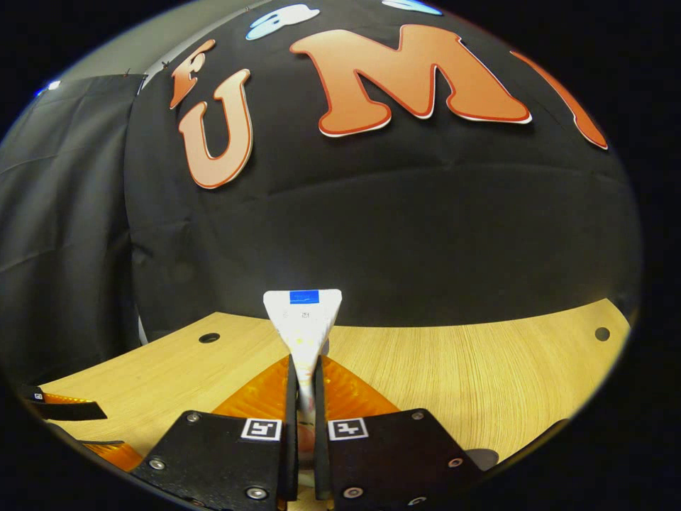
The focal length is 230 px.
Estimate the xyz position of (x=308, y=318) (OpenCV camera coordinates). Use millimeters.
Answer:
(-21, 48, 145)

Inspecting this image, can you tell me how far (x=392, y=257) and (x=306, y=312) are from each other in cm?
24.5

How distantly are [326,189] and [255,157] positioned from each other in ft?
0.549

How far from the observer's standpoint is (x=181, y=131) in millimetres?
432

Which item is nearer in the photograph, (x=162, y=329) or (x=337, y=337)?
(x=337, y=337)

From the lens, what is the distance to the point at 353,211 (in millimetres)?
357

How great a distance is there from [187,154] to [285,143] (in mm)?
334

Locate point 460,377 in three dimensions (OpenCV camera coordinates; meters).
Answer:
(0.181, 0.190, 0.245)

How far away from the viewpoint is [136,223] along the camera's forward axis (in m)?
0.495

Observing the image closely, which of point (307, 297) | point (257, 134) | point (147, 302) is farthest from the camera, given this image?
point (147, 302)

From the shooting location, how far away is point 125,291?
0.470m

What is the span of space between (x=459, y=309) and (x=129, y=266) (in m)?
0.909

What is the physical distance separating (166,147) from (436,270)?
793 millimetres

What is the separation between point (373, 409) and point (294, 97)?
467mm

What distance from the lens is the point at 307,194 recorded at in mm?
373

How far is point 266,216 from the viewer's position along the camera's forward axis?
1.376 feet

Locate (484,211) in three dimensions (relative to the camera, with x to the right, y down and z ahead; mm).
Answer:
(218, -74, 283)

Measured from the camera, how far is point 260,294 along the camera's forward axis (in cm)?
49.8

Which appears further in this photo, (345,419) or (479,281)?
(479,281)

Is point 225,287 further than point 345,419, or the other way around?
point 225,287

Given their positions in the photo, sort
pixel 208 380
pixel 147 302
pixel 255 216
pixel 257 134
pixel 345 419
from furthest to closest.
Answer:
pixel 147 302, pixel 255 216, pixel 257 134, pixel 208 380, pixel 345 419

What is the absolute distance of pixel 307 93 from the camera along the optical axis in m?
0.294

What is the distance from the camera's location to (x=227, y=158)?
40.2 cm
